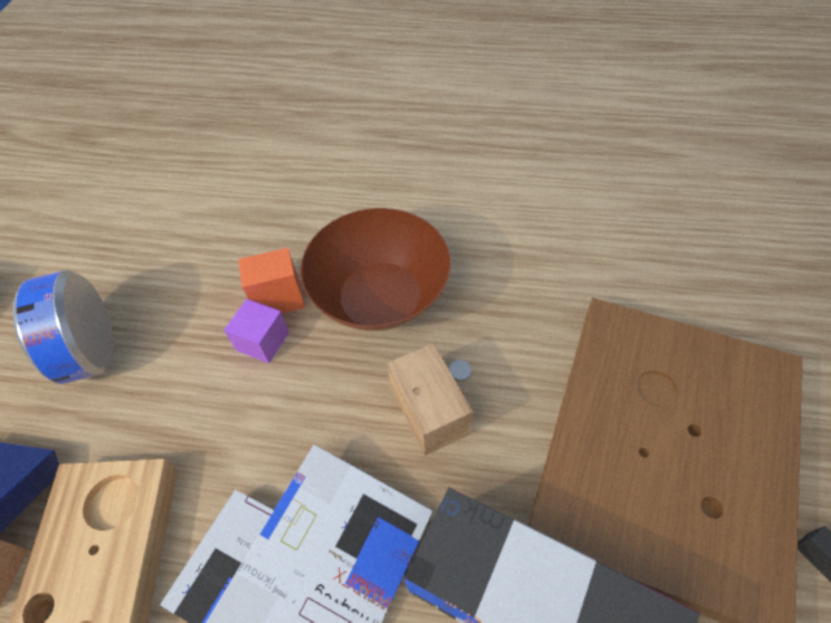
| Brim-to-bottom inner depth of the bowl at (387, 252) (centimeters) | 4.4 |
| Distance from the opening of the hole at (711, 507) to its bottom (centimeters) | 0.9 |
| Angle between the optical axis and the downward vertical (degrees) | 34 |
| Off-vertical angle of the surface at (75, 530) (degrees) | 90 |
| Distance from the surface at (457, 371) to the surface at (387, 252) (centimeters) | 12.9 |
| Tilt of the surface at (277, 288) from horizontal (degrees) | 90 |
